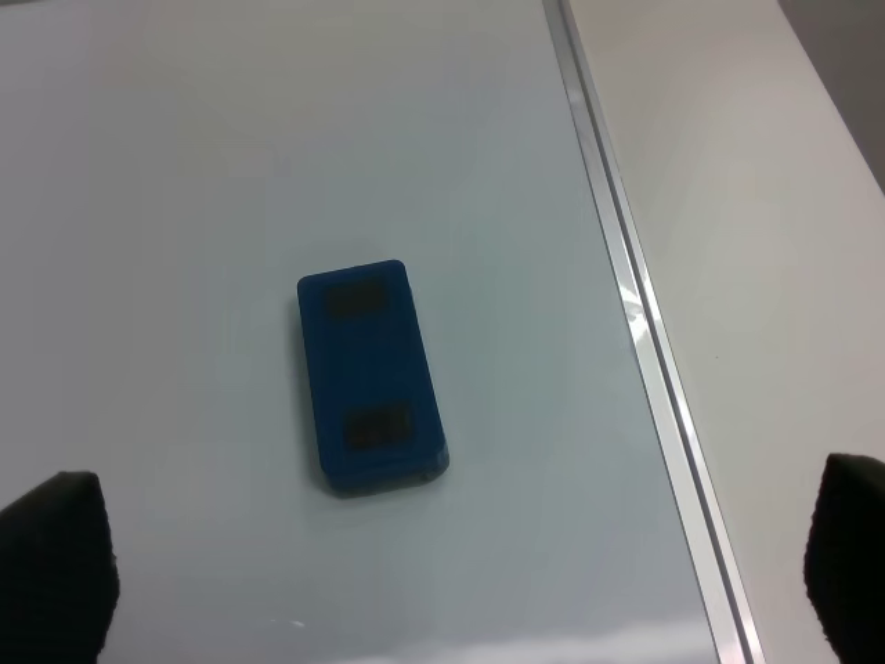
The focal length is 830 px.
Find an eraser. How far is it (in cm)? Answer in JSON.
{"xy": [371, 376], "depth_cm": 38.5}
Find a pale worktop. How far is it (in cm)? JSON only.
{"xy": [747, 209], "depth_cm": 46.3}
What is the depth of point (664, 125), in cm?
50.9
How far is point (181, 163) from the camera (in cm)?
51.5
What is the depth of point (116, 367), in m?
0.429
